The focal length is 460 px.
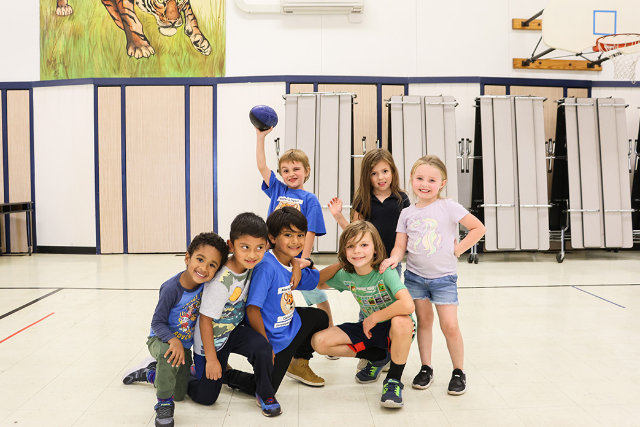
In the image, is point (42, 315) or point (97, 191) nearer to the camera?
point (42, 315)

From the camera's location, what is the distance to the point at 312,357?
7.33ft

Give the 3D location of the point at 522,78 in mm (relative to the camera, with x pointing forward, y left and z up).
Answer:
(6265, -2706, 1800)

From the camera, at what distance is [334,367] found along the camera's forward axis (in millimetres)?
2424

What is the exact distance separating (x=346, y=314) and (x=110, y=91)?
185 inches

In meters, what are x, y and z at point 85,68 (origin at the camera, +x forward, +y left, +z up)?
(6.09, 3.14, 1.94)

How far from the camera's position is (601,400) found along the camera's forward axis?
202cm

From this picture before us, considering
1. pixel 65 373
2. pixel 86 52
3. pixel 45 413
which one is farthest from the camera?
pixel 86 52

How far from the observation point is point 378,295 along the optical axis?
2047 mm

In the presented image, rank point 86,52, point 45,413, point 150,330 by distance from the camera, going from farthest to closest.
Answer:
point 86,52, point 150,330, point 45,413

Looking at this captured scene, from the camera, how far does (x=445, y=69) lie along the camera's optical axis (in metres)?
6.19

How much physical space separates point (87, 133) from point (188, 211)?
1708 mm

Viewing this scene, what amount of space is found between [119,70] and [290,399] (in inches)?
217

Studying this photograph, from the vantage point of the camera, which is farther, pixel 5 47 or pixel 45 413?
pixel 5 47

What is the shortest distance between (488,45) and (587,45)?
1406 millimetres

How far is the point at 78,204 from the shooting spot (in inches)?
244

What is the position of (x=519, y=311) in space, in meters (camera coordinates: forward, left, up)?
(3.44, -1.45, -0.72)

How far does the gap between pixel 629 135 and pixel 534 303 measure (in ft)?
13.5

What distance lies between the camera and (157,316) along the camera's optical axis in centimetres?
179

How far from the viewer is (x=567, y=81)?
6348 mm

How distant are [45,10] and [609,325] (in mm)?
7189

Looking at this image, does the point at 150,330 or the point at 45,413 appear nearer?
the point at 45,413

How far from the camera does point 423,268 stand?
214 centimetres
